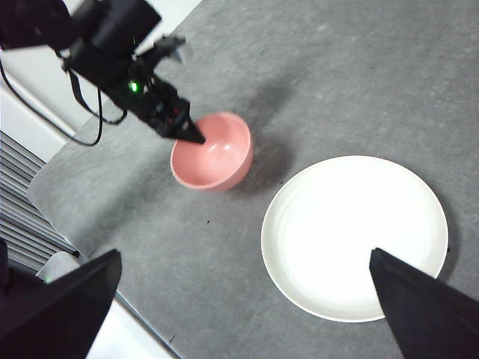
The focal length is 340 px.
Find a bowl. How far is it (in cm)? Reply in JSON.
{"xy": [211, 152], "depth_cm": 53.1}
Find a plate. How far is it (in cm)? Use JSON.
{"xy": [355, 236], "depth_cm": 39.6}
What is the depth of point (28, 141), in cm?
117.1
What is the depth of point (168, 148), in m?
0.63
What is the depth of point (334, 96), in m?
0.54
